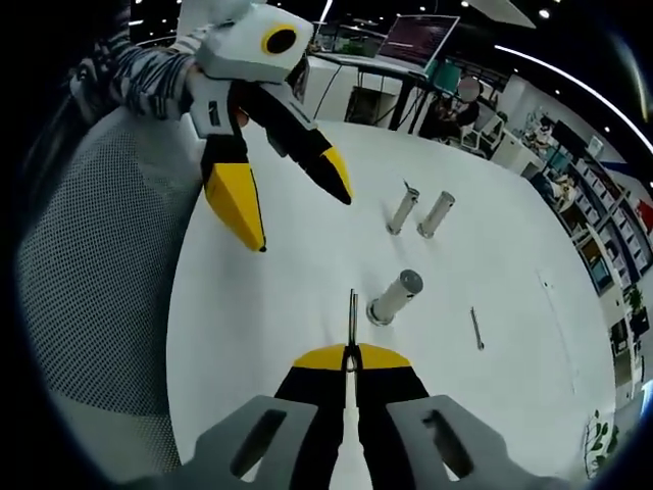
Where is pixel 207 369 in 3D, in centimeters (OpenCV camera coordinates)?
(-10.7, 9.7, 13.1)

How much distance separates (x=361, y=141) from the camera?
410mm

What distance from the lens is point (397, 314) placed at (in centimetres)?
19.8

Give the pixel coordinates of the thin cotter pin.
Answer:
[353, 316]

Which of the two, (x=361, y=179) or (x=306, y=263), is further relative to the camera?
(x=361, y=179)

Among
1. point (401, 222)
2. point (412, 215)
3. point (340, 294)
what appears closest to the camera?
point (340, 294)

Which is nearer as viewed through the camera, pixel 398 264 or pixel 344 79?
pixel 398 264

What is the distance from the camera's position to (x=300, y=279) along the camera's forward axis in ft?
0.657

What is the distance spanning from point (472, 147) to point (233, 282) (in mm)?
2700

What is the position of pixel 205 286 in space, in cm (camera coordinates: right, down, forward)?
(-12.6, 3.4, 17.3)

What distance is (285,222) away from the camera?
23.8cm

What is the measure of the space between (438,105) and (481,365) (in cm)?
226.9

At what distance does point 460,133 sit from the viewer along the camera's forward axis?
181.1 centimetres

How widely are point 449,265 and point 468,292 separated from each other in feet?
0.141

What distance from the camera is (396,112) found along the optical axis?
2.247 feet

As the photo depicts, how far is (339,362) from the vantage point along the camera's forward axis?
8.8 centimetres

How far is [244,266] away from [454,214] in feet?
1.047

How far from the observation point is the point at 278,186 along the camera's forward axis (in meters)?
0.273
